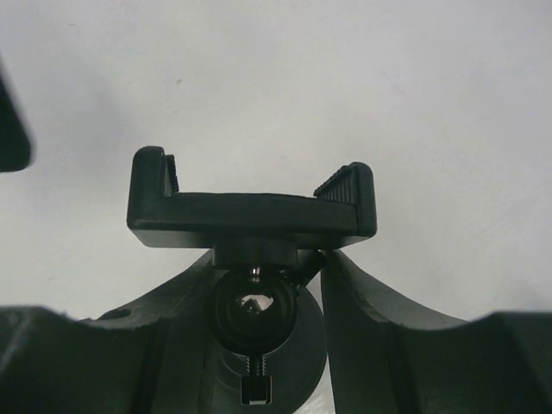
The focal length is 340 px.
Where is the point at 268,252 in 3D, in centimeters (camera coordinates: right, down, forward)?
(-0.2, 1.2, 9.8)

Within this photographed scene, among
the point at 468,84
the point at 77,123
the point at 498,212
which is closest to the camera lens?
the point at 498,212

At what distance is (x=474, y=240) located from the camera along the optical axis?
290mm

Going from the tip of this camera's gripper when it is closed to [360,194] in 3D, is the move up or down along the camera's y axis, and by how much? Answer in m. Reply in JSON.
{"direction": "up", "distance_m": 0.023}

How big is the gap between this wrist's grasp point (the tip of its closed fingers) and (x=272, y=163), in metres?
0.172

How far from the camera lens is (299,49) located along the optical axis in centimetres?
35.2

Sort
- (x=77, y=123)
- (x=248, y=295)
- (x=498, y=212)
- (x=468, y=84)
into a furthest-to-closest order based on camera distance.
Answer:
(x=468, y=84) > (x=77, y=123) > (x=498, y=212) > (x=248, y=295)

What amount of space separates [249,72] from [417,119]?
0.174 meters

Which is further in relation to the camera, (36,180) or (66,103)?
(66,103)

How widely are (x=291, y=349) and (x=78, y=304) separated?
174mm

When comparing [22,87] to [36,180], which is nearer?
[36,180]

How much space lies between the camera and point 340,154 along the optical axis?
314 millimetres

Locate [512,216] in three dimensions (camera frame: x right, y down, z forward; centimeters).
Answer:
(21.1, 0.4, 29.8)

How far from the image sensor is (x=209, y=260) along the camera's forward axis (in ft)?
0.391

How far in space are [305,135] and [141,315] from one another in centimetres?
27.0

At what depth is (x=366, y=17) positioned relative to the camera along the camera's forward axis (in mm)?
367

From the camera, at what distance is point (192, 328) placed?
0.289ft

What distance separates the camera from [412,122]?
32.6cm

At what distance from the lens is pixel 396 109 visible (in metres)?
0.330

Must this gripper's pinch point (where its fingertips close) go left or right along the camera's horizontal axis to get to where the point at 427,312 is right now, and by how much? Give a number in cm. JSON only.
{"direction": "right", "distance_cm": 3.6}

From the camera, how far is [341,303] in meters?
0.099

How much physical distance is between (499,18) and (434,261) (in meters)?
0.294

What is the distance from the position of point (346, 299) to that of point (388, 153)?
0.824 ft

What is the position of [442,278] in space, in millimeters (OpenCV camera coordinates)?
(139, 56, 279)

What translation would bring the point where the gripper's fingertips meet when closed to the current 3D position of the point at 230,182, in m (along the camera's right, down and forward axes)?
(-0.040, -0.044, 0.154)

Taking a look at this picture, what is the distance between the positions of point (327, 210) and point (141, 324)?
0.059 m
